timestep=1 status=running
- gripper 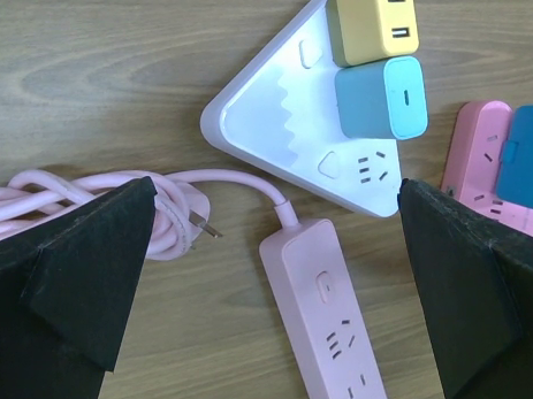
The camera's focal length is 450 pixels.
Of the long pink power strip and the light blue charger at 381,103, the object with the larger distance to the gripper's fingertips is the long pink power strip.
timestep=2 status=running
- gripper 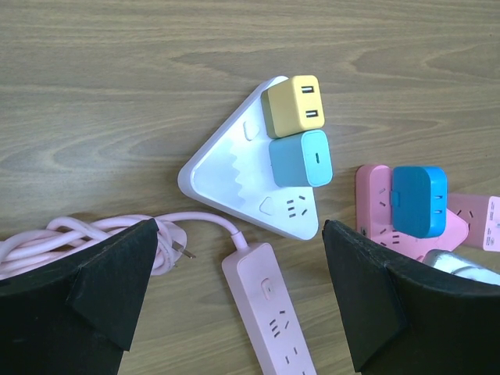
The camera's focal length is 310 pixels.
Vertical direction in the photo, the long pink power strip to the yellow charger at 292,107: up.
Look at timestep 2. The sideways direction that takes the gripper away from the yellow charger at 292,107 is left.
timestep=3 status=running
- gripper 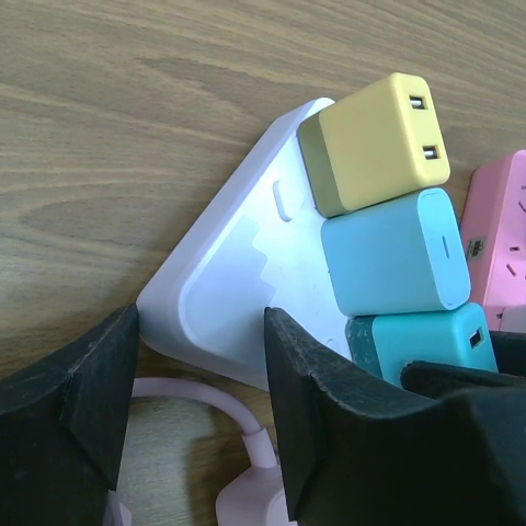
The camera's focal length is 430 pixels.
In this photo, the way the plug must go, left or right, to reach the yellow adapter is right.
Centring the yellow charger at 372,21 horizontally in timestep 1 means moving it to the left.
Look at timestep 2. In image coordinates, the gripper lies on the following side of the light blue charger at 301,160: left.
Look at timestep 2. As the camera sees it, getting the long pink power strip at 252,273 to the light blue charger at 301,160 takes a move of 3.6 cm right, 9.3 cm up and 3.4 cm back.
